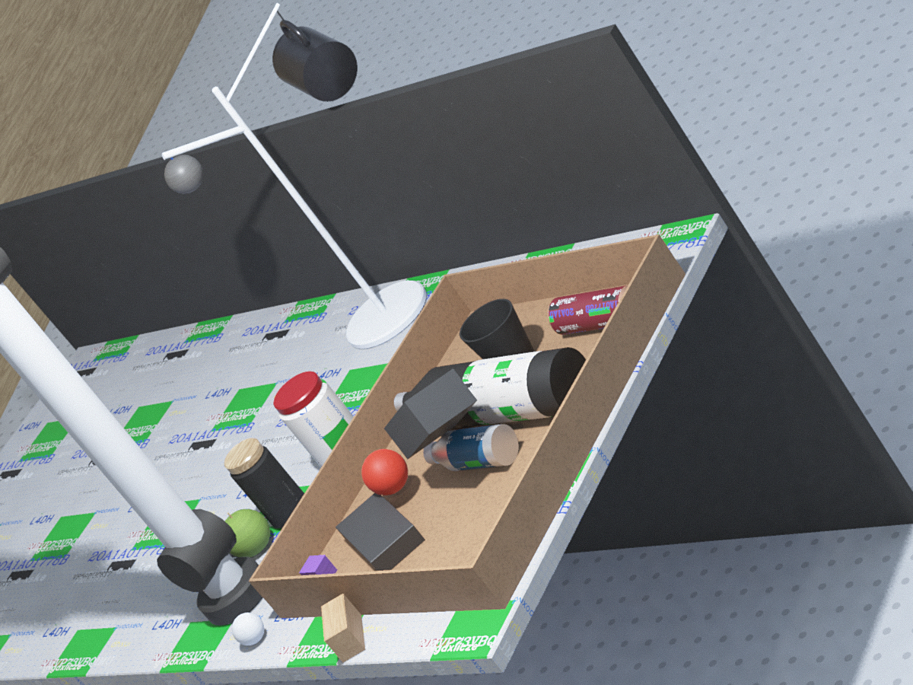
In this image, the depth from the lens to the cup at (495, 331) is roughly 2.9 metres.
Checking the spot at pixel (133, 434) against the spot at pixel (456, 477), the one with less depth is the spot at pixel (456, 477).
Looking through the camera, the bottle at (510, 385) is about 2.8 metres away.
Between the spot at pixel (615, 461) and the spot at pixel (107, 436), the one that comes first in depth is the spot at pixel (107, 436).
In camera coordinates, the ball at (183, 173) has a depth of 3.1 metres.
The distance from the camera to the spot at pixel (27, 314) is 2.6 metres.
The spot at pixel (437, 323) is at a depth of 3.1 metres.
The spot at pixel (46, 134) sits 6.3 metres from the camera.
